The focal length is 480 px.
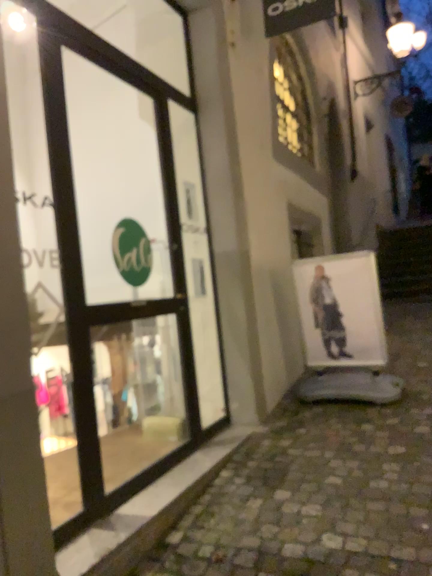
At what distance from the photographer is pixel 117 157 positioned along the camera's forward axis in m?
4.64

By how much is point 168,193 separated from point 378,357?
208 cm

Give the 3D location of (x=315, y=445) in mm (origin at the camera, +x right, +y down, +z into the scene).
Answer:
(630, 1031, 3047)

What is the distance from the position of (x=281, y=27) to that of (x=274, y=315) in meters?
2.39

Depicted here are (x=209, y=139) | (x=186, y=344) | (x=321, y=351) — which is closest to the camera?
(x=186, y=344)

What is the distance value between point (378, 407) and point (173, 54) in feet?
10.6

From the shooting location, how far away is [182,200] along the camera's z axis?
3750 mm

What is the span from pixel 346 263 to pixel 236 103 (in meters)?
1.60

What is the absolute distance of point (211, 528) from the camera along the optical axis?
227cm

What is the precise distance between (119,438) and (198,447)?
0.71 meters

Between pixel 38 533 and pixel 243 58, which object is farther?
pixel 243 58

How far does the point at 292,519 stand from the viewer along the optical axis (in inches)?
89.0

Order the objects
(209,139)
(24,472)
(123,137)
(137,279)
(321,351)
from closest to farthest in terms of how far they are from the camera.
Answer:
1. (24,472)
2. (137,279)
3. (209,139)
4. (321,351)
5. (123,137)

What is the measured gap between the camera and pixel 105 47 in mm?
2723

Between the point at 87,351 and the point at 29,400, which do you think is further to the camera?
the point at 87,351

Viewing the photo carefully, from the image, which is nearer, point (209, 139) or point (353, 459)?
point (353, 459)

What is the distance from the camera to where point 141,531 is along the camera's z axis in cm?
215

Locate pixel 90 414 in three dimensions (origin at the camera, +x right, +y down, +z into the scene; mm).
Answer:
(-589, 624, 2281)

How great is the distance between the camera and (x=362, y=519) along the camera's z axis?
2.19 m

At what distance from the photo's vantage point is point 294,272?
4020 millimetres

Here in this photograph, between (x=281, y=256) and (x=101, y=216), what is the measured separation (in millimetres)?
1796

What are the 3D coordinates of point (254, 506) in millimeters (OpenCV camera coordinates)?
(196, 1121, 2416)

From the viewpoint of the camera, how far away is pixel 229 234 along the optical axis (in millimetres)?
3633
